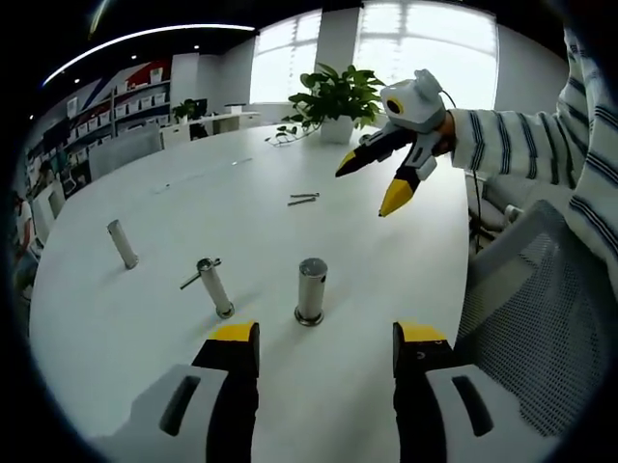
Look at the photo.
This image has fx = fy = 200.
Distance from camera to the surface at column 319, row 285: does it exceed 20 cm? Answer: No.
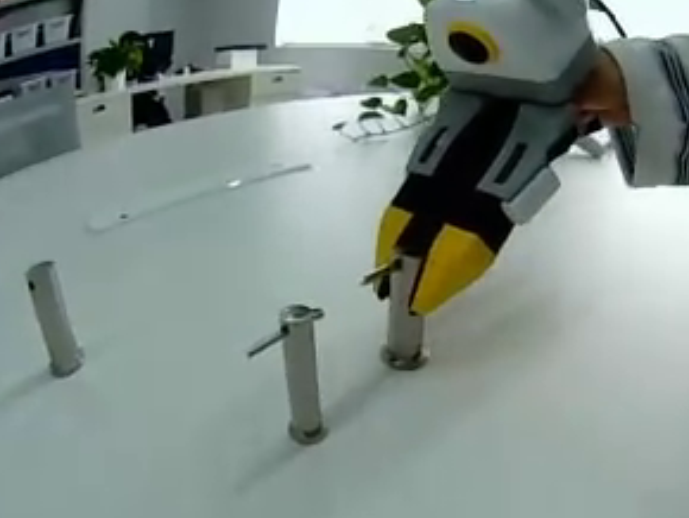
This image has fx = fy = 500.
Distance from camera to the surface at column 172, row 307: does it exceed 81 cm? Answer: No.
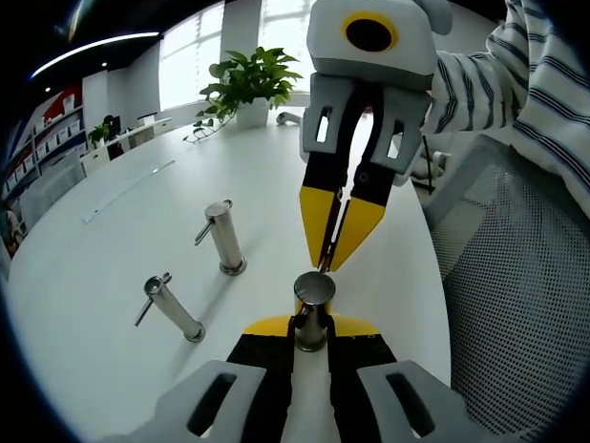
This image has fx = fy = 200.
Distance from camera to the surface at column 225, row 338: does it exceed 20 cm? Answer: No.
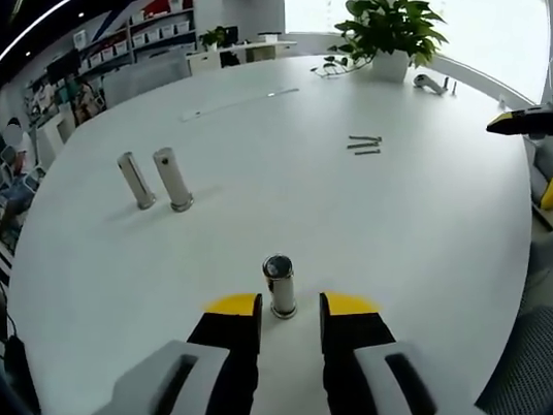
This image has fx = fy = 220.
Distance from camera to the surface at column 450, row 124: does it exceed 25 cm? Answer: Yes.
